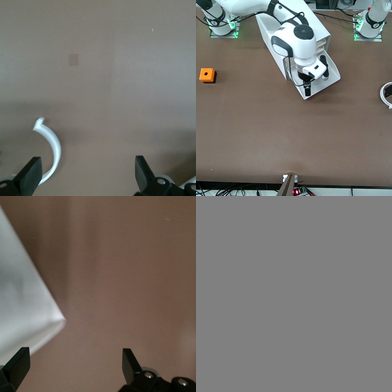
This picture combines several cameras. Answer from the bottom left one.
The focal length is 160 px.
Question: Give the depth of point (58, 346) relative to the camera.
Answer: Depth: 35.3 centimeters.

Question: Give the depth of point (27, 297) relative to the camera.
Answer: Depth: 30.2 centimeters.

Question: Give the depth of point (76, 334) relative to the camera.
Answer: Depth: 36.2 centimeters.

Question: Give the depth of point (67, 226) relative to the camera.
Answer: Depth: 34.1 centimeters.

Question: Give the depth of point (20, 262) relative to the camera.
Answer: Depth: 29.5 centimeters.

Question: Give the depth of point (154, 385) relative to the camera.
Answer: Depth: 9.7 centimeters.

